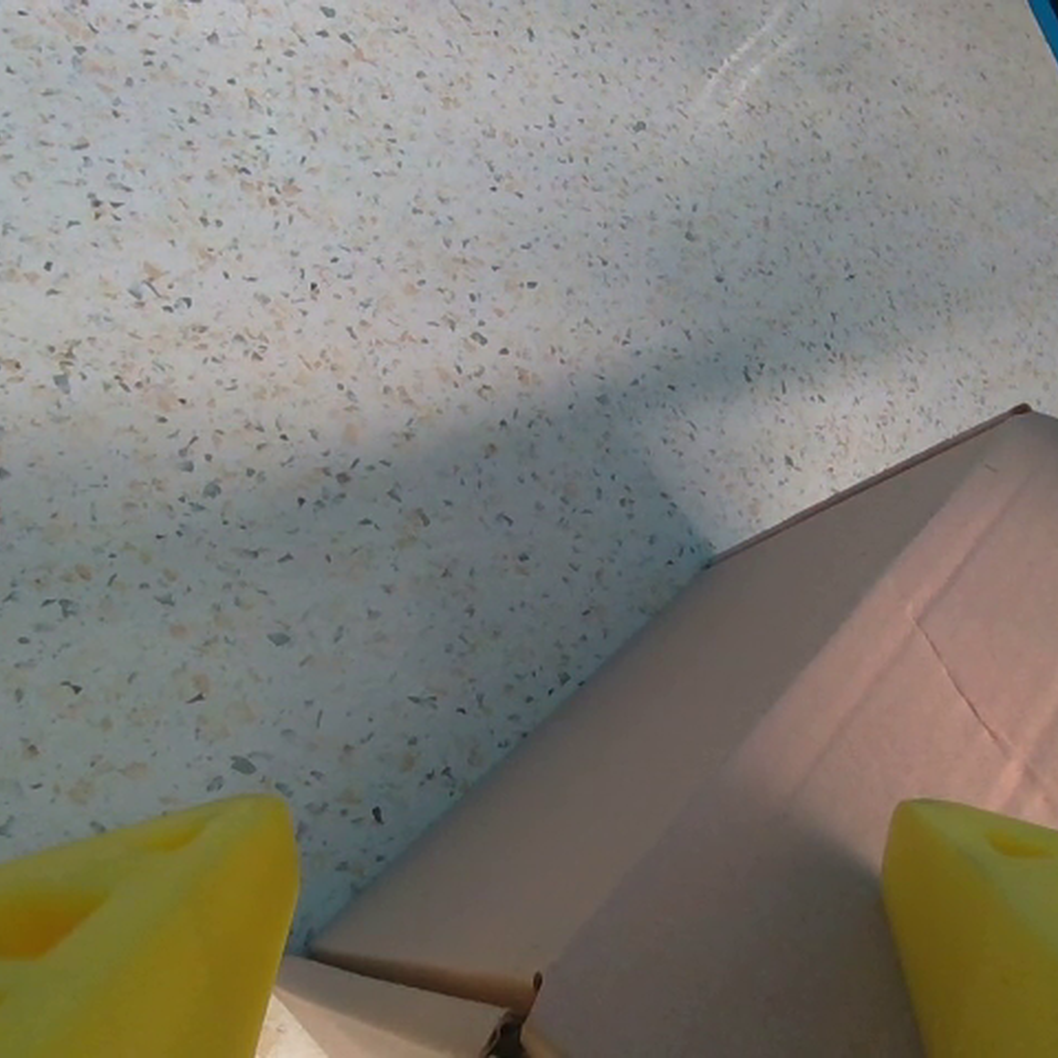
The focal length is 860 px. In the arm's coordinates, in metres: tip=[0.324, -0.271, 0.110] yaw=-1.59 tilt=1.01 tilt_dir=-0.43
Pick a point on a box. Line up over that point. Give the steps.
Box: at (862, 706)
Going straight down, the gripper lands at: (325, 868)
Gap right in the picture: about 0.038 m
Gap up in the picture: about 0.019 m
Picture right, in the arm's axes = (cos(yaw), sin(yaw)) = (cos(-1.59), sin(-1.59)) = (-0.019, -1.000)
Picture up, in the arm's axes = (-sin(yaw), cos(yaw)) = (1.000, -0.019)
Move = gap right * picture right + gap up * picture up = 0.038 * (-0.019, -1.000) + 0.019 * (1.000, -0.019) = (0.018, -0.038) m
Target = tip + move = (0.324, -0.271) + (0.018, -0.038) = (0.342, -0.309) m
Length of the move = sqrt(0.018^2 + (-0.038)^2) = 0.042 m
Lined up before the move (within 0.02 m)? 0.042 >= 0.02, so no
